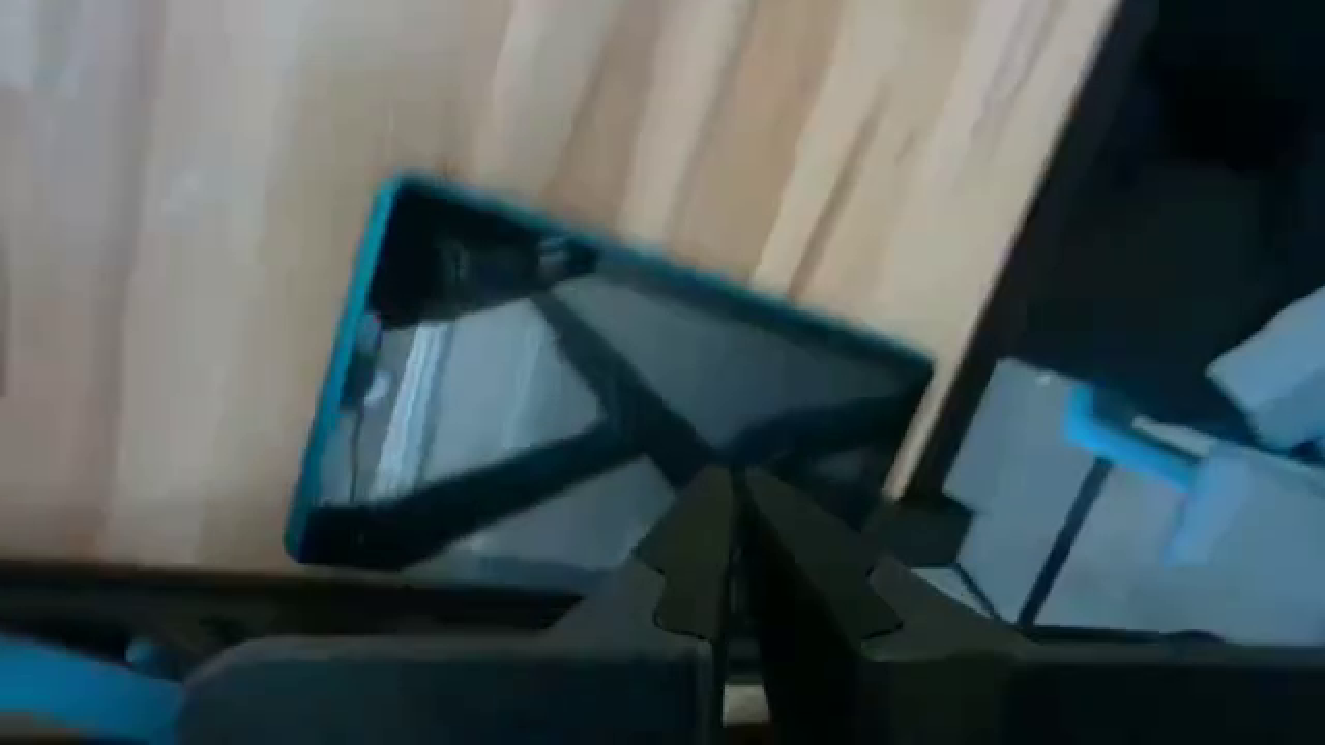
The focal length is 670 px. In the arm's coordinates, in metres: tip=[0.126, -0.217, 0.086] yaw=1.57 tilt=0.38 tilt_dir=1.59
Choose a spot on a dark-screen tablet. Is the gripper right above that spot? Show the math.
Dark-screen tablet: pixel (601, 394)
Going straight down, the gripper lands at: (572, 334)
Offset right in the image ≈ 0.008 m
Offset up in the image ≈ -0.020 m
Image right, in the arm's axes = (cos(yaw), sin(yaw)) = (cos(1.57), sin(1.57)) = (0.001, 1.000)
Image up, in the arm's axes = (-sin(yaw), cos(yaw)) = (-1.000, 0.001)
Move = offset right × image right + offset up × image up = 0.008 × (0.001, 1.000) + (-0.020) × (-1.000, 0.001) = (0.020, 0.008) m
New position = tip + move = (0.126, -0.217) + (0.020, 0.008) = (0.146, -0.209) m
Length of the move = √(0.020² + 0.008²) = 0.022 m
Lined up (within 0.02 m)? 0.022 ≥ 0.02, so no
